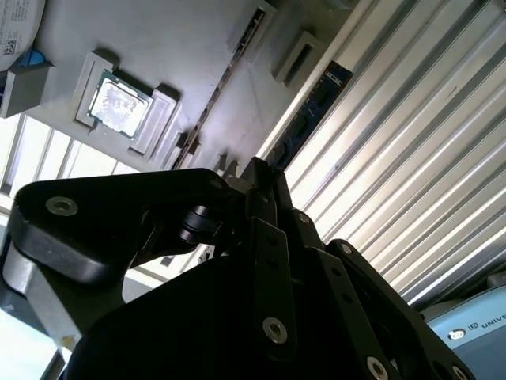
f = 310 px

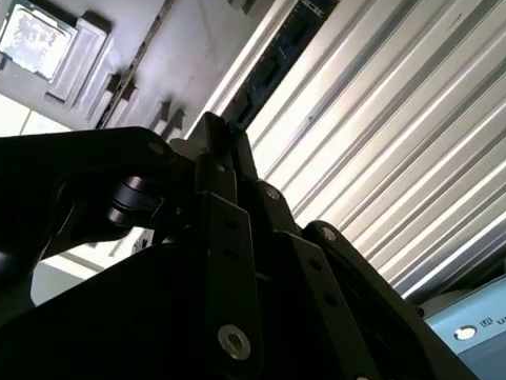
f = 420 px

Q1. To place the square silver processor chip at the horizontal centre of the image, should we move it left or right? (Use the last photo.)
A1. right

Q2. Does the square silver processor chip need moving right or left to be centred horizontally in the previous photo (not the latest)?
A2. right

